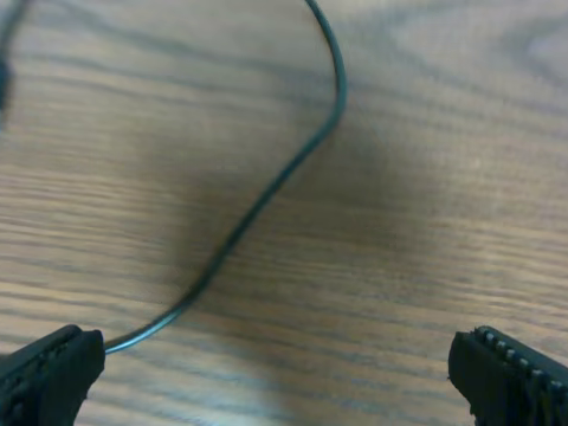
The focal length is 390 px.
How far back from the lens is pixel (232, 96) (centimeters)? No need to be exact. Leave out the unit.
23
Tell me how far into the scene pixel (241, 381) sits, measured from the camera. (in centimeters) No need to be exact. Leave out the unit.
18
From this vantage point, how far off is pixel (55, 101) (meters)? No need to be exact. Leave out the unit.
0.23
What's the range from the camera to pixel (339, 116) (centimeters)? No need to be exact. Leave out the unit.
22
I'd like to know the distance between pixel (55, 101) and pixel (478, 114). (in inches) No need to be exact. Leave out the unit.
10
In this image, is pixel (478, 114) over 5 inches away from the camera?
yes
